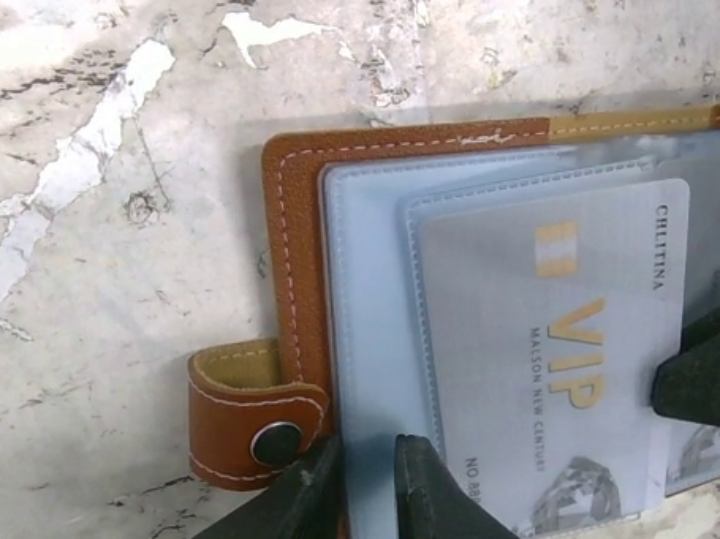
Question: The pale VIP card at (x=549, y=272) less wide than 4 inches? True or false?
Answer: True

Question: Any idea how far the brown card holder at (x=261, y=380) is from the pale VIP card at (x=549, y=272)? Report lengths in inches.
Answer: 2.5 inches

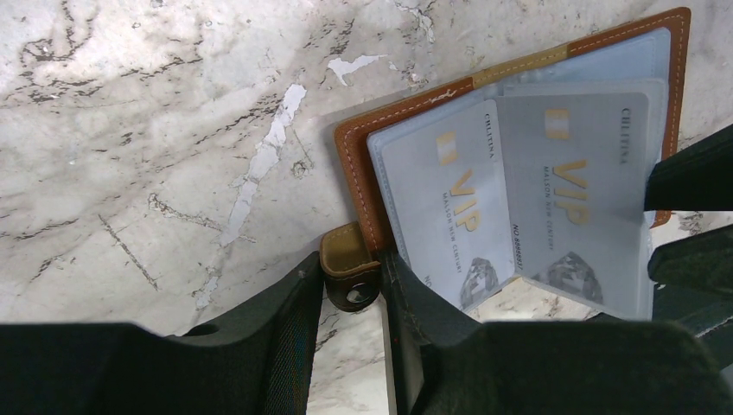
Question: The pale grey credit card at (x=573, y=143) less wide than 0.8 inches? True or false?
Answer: False

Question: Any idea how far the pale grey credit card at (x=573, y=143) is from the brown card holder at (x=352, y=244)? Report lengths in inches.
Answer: 3.4 inches

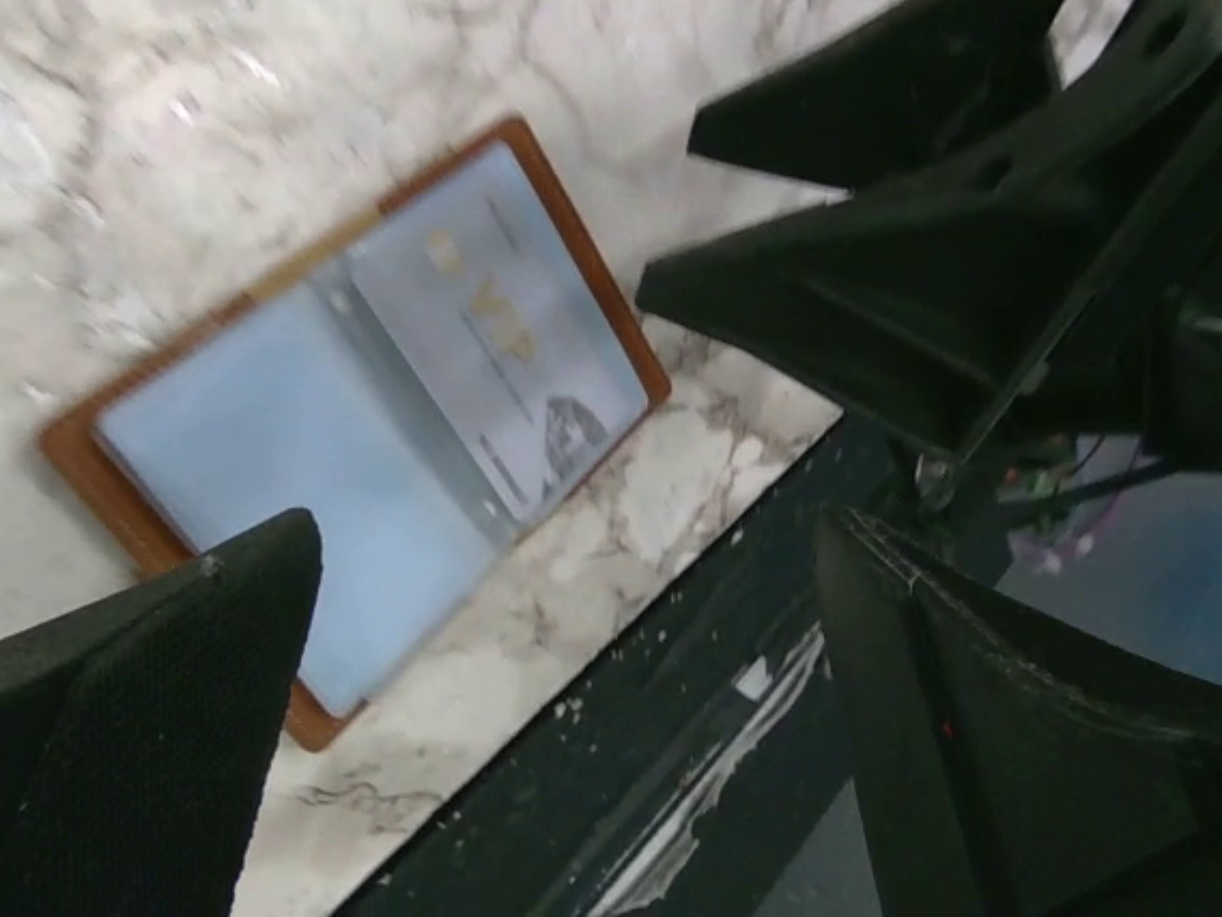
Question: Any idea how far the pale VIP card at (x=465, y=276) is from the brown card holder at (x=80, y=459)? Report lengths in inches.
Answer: 4.2 inches

